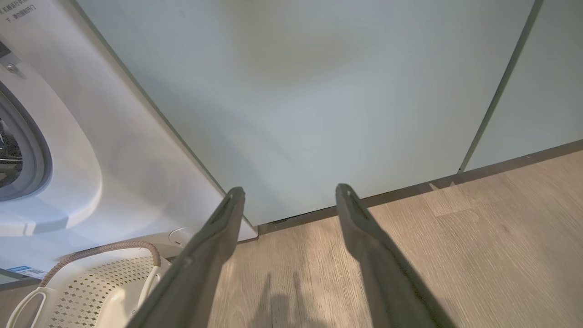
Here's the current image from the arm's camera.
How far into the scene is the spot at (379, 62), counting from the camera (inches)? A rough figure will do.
9 inches
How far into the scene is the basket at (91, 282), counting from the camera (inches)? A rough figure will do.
19 inches
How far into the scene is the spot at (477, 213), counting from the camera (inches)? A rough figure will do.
18 inches
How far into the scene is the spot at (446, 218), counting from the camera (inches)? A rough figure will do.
18 inches
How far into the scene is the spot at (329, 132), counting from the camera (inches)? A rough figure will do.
12 inches
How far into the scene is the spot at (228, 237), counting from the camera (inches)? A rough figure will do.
3 inches
